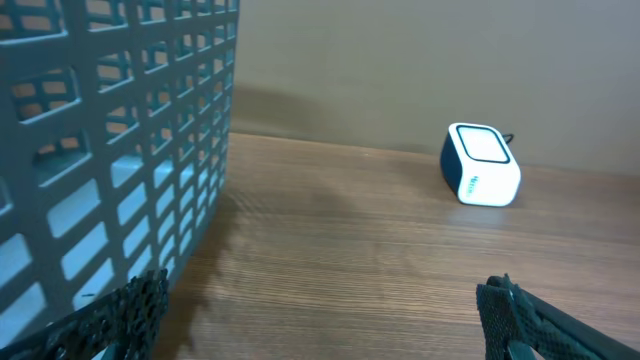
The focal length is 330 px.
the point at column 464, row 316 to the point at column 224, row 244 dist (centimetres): 25.6
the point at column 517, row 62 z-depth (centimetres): 55.9
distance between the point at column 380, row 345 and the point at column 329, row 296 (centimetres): 6.4
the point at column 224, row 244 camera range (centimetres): 35.8
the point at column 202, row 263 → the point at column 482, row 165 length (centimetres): 39.6
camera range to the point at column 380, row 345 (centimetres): 27.4
